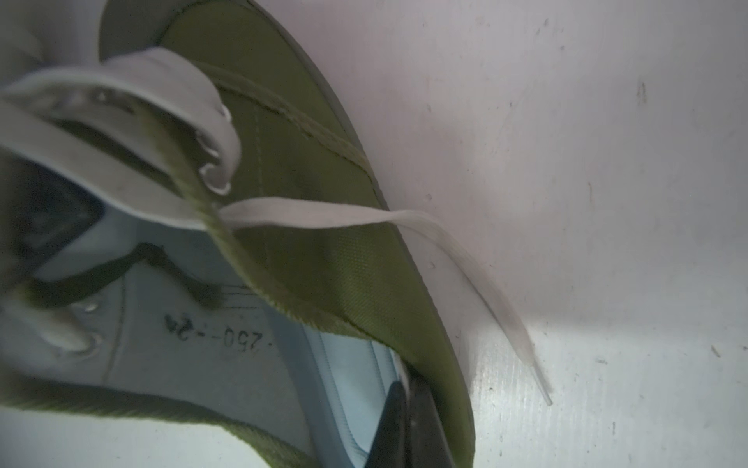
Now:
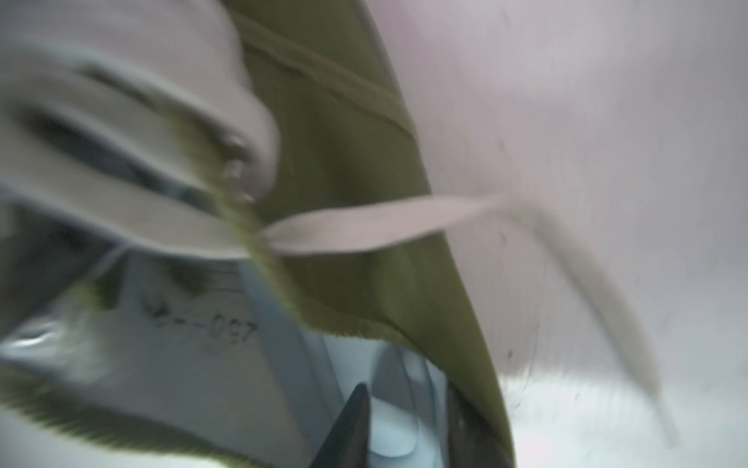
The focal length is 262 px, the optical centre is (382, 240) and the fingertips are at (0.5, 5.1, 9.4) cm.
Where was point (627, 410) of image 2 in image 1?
[525, 396]
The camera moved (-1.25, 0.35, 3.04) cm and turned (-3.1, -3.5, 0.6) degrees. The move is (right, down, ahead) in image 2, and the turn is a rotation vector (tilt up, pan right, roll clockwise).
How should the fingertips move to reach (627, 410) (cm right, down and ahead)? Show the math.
Same point in image 1: (525, 396)
Lens distortion: small
Without the rotation = (525, 396) rotated by (3.1, 3.5, -0.6) degrees = (543, 381)
Parallax in x = 543 - 627 = -84 px
Pixels from centre = 543 - 382 = 161 px
Depth = (focal length * move right - pixels from centre * move ahead) / parallax = (262 * (-1.25) - 161 * 3.04) / (-84) = (-327.5 - 489.44) / (-84) = -816.94 / (-84) = 9.7 cm
Right of the camera ≈ 9.1 cm
Down from the camera ≈ 5.9 cm
From the fingertips = (right, down, depth) - fingertips = (9.1, 5.9, 9.7) - (0.5, 5.1, 9.4) = (8.6, 0.8, 0.3) cm
If I closed now, would that point be between the fingertips? no
